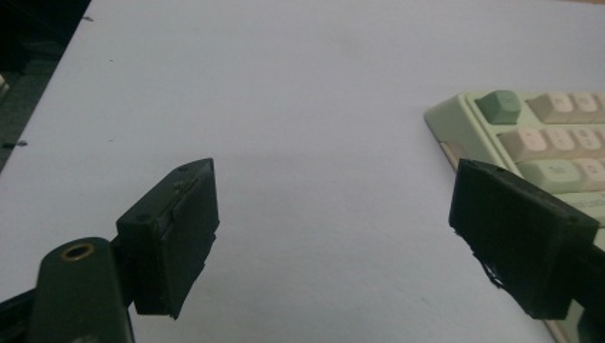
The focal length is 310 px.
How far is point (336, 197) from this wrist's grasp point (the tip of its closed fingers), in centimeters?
5.1

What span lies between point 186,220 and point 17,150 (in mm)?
135

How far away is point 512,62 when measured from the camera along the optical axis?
28.6cm

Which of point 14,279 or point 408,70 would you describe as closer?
point 14,279

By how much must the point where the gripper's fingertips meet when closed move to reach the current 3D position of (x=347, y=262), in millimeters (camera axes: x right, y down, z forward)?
(10, 39, 27)

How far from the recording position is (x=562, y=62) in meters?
0.30

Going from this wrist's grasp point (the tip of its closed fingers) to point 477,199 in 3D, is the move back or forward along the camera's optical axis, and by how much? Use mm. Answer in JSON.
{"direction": "back", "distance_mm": 24}

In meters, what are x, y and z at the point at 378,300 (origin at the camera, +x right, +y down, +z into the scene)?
(0.032, 0.054, 0.130)

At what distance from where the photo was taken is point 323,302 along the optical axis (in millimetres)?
126

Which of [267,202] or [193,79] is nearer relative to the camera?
[267,202]

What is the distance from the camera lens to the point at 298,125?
190 millimetres

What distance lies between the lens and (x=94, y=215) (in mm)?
136

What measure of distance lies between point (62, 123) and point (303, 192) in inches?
5.24

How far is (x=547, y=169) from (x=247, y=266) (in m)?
0.15

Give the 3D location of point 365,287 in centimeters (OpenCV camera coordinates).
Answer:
(2.7, 5.0, 13.2)

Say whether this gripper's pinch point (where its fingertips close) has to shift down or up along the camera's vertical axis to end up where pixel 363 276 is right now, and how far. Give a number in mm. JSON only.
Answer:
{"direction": "down", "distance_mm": 44}

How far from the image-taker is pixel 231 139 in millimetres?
175

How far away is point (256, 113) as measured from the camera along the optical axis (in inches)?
7.51

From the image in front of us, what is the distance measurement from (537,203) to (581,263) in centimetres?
1.4

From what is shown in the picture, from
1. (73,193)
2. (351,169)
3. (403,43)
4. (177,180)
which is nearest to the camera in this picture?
(177,180)

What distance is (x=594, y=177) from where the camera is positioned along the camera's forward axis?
0.15 m

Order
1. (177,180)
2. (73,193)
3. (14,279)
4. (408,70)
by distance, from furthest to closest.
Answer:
(408,70)
(73,193)
(14,279)
(177,180)

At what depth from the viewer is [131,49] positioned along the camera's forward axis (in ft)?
0.69

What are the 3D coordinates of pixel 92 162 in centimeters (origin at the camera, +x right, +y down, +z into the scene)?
(-10.4, -0.5, 15.2)

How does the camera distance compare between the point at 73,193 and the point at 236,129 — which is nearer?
the point at 73,193

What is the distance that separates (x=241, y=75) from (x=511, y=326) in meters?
0.20

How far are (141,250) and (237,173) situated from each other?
0.10 m
